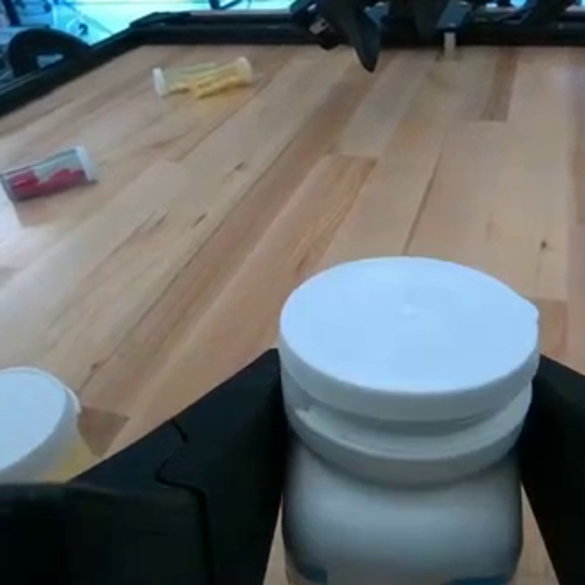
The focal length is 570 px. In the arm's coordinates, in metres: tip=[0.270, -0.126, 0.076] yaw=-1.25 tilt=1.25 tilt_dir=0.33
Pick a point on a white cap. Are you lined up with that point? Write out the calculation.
White cap: pixel (410, 391)
Spot straight below the gripper: (396, 373)
Offset right in the image ≈ 0.000 m
Offset up in the image ≈ -0.026 m
Image right, in the arm's axes = (cos(yaw), sin(yaw)) = (cos(-1.25), sin(-1.25)) = (0.315, -0.949)
Image up, in the arm's axes = (-sin(yaw), cos(yaw)) = (0.949, 0.315)
Move = offset right * image right + offset up * image up = 0.000 * (0.315, -0.949) + (-0.026) * (0.949, 0.315) = (-0.025, -0.008) m
Target = tip + move = (0.270, -0.126) + (-0.025, -0.008) = (0.245, -0.134) m
Length of the move = sqrt((-0.025)^2 + (-0.008)^2) = 0.026 m
Lined up (within 0.02 m)? 0.026 >= 0.02, so no
